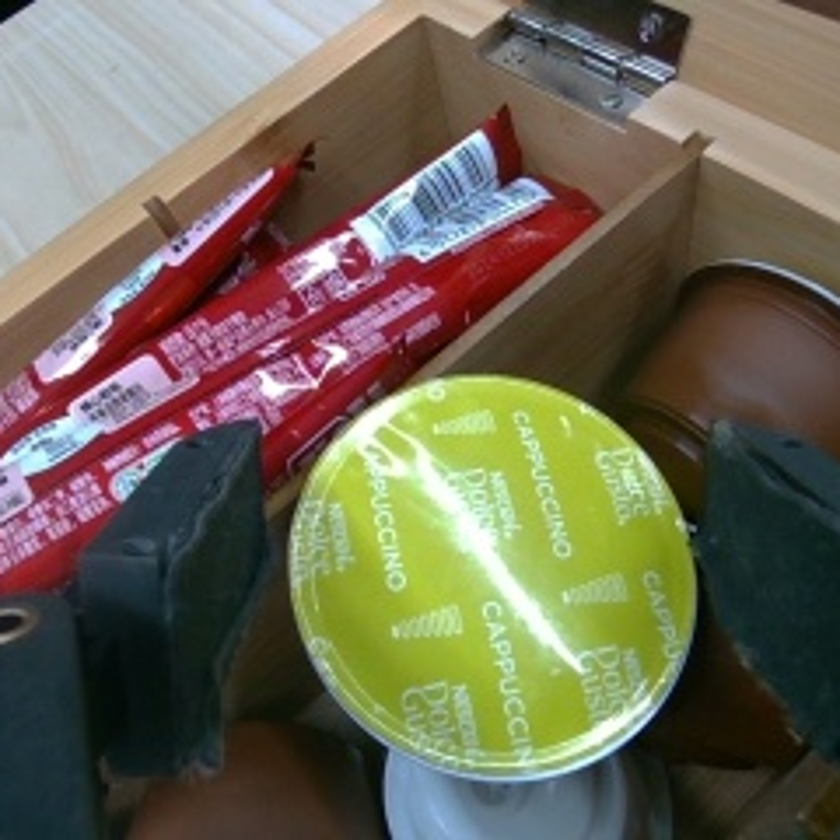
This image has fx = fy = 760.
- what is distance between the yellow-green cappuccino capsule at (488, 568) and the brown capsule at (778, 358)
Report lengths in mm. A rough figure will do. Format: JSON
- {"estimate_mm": 61}
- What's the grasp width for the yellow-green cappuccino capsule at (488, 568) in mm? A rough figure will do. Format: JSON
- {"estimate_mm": 47}
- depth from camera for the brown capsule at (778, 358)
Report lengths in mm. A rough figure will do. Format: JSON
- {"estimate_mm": 121}
